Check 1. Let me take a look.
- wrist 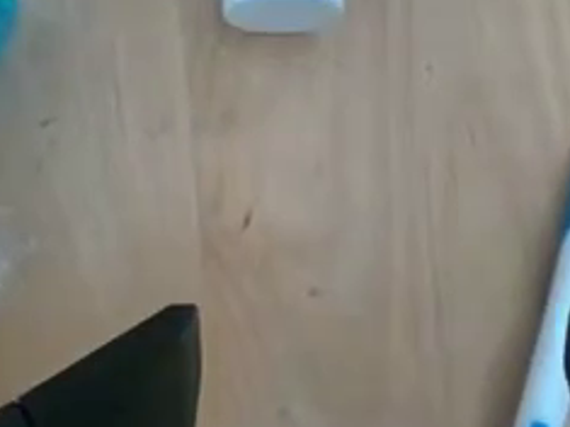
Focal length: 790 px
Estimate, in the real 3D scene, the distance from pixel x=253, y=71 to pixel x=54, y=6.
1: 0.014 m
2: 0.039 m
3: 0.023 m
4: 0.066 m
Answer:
2
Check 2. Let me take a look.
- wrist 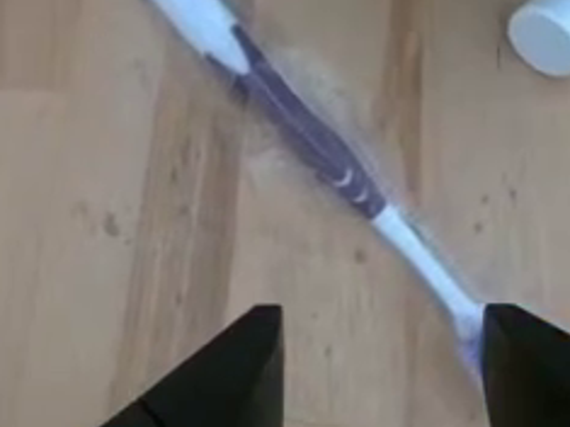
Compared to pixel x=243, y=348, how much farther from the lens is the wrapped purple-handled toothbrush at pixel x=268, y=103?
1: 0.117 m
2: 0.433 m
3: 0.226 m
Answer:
1
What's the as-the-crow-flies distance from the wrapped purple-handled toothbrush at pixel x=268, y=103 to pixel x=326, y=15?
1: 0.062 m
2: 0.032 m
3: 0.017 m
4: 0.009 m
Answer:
2
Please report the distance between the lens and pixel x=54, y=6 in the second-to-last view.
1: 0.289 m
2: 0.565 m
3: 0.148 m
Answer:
3
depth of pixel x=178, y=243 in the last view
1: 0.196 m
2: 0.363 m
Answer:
1
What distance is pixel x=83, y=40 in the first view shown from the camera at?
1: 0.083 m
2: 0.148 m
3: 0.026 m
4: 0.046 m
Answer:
2
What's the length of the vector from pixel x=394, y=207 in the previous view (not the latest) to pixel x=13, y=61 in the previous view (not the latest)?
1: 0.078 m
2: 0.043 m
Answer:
1
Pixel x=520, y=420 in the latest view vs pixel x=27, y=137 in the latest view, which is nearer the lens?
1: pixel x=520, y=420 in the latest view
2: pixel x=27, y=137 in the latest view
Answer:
1
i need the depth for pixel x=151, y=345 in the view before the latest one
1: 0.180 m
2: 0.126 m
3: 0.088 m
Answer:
3
